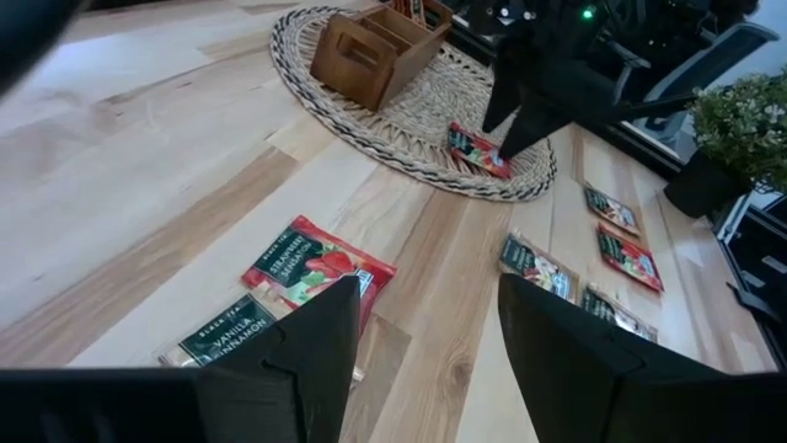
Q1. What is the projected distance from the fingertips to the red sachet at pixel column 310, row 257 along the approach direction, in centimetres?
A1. roughly 13.5 centimetres

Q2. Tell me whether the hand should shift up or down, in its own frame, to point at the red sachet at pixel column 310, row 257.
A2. down

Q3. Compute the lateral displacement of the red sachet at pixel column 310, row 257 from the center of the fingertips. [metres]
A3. left 0.065 metres

